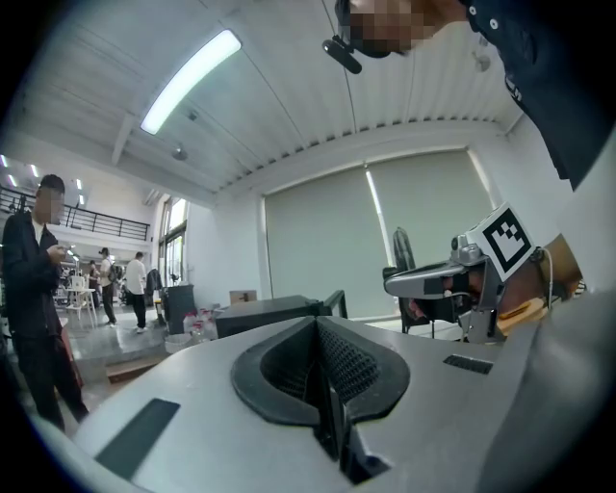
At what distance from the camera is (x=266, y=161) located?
2.023m

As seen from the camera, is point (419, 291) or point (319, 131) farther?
point (319, 131)

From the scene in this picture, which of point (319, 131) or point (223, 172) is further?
point (223, 172)

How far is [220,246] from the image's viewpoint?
7.597 ft

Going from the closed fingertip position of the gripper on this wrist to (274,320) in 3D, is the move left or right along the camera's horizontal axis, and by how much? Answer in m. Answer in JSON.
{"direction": "left", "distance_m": 0.134}

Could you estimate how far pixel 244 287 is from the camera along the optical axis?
80.98 inches

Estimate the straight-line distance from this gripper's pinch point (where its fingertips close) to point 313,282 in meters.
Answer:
1.894

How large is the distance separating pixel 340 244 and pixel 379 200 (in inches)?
31.04

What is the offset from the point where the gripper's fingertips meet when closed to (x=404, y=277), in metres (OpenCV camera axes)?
(0.119, -0.009, 0.066)

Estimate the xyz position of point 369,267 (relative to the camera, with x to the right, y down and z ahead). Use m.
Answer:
(0.727, 0.281, 1.753)

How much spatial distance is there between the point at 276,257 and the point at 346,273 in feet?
3.422

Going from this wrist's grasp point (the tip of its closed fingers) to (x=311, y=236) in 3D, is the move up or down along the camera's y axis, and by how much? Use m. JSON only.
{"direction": "up", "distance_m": 0.174}

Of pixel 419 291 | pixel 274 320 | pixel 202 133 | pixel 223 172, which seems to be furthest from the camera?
pixel 223 172

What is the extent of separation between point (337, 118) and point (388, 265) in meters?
1.944

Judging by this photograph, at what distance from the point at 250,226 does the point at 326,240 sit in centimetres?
119.7

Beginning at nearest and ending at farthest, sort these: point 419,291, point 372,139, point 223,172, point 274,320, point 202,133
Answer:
point 419,291 < point 274,320 < point 202,133 < point 372,139 < point 223,172

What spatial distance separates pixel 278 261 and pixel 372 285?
135.0 centimetres

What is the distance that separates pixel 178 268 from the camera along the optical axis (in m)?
2.810

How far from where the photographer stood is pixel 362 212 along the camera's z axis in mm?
1847

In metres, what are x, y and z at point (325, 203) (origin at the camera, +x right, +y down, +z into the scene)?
(0.203, -0.589, 2.016)

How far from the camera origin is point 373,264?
173.8cm

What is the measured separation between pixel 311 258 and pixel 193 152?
87.70 inches

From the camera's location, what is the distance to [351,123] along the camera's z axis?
5.041ft

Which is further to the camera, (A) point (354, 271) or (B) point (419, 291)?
(A) point (354, 271)

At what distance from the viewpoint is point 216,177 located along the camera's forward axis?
2.092 m

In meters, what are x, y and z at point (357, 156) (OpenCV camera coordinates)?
(0.633, -1.222, 1.775)

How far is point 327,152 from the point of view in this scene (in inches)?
71.38
